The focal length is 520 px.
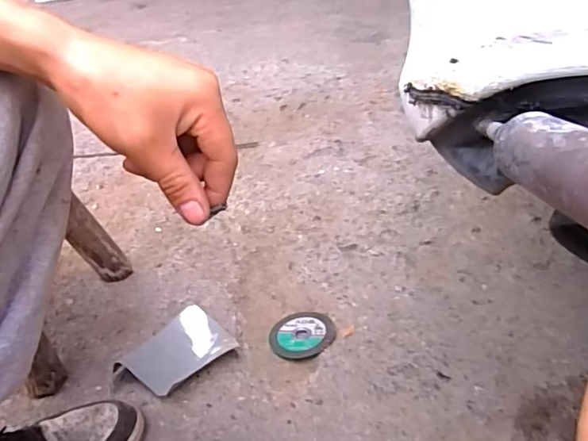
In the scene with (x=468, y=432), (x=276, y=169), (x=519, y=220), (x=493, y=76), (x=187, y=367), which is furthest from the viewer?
(x=276, y=169)

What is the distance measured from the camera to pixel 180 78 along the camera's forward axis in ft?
0.981

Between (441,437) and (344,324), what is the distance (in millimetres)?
194

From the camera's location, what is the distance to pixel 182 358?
0.642 meters

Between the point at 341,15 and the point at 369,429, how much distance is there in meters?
1.876

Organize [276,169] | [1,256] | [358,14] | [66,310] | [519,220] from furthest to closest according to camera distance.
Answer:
[358,14]
[276,169]
[519,220]
[66,310]
[1,256]

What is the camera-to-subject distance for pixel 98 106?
0.940ft

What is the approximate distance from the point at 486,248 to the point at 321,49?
3.710ft

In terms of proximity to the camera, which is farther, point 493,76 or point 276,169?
point 276,169

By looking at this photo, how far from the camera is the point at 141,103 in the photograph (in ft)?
0.956

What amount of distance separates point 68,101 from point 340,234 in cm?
62.5

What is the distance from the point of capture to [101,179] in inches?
44.34

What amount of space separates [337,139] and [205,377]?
2.241 feet

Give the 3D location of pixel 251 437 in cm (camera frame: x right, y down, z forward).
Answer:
(-4.6, 23.3, 56.4)

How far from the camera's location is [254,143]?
46.83 inches

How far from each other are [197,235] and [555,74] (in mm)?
729

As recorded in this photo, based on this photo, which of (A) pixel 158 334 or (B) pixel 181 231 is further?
(B) pixel 181 231

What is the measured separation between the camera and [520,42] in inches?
9.74

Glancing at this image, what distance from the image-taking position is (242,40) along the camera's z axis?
2029 millimetres

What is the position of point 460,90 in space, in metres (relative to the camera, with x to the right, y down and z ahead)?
(0.096, -0.075, 0.303)

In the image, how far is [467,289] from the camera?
728 mm

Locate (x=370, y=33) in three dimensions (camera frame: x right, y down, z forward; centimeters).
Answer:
(27.1, -66.5, 186.6)
